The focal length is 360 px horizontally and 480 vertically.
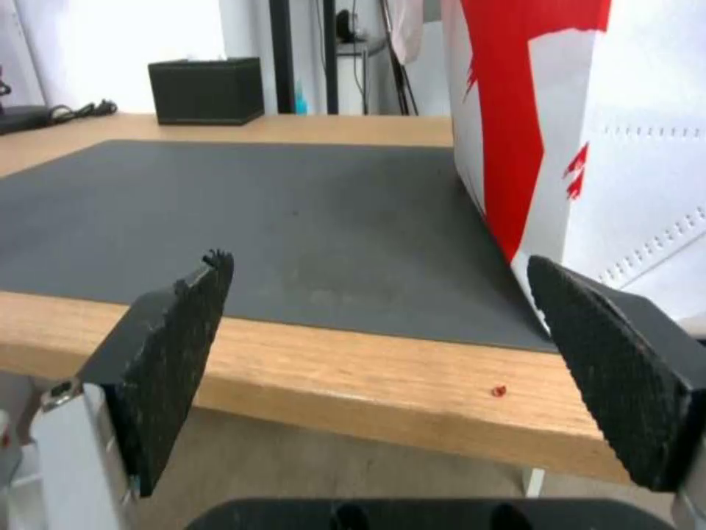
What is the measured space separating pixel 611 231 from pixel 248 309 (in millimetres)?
252

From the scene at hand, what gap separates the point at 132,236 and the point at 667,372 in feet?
1.39

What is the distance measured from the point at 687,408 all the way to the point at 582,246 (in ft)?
0.54

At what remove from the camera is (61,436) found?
0.06 metres

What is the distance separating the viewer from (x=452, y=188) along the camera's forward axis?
0.45m

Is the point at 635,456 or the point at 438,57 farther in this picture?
the point at 438,57

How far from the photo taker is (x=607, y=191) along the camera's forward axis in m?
0.21

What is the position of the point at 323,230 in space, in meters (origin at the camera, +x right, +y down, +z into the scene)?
(-0.033, -0.025, 0.372)

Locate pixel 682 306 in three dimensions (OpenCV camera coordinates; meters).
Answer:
(0.210, 0.021, 0.227)

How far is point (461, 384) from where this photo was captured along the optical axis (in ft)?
0.74

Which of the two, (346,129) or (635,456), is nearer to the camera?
(635,456)

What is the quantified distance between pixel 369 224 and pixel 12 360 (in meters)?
0.31

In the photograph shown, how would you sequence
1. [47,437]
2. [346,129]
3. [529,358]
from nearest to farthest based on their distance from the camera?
[47,437]
[529,358]
[346,129]

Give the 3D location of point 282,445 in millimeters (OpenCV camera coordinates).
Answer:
(-228, 430, 1114)

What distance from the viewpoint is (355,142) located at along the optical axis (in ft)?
2.06

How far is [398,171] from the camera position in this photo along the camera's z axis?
1.651 feet

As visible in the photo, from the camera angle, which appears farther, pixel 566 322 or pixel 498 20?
pixel 498 20

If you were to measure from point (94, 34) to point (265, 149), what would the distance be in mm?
644

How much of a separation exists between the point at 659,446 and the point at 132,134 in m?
0.86

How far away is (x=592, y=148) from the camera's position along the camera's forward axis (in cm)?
19.9

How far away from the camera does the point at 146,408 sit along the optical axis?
0.08 m

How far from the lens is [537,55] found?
20.5cm

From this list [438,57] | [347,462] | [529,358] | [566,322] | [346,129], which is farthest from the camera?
[438,57]
